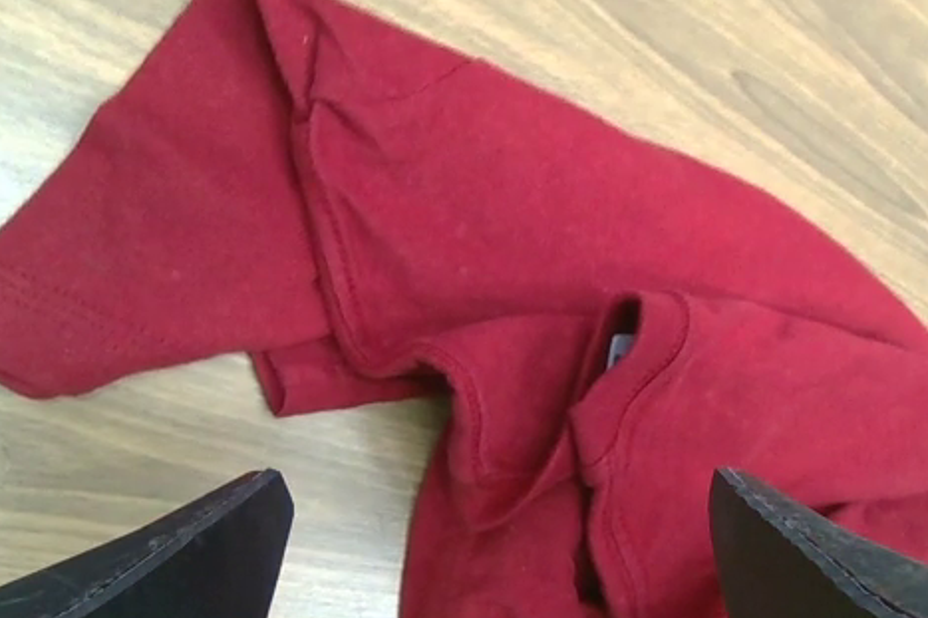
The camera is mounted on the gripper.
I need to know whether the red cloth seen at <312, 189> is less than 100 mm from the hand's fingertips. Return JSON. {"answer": false}
